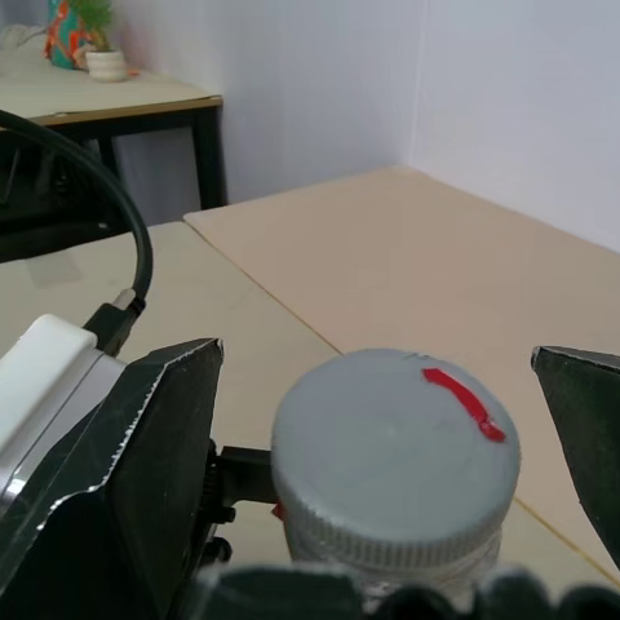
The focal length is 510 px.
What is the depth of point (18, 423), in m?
0.105
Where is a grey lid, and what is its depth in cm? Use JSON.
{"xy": [389, 477], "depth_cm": 7.5}
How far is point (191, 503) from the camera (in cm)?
7.8
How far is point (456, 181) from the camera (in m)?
0.762
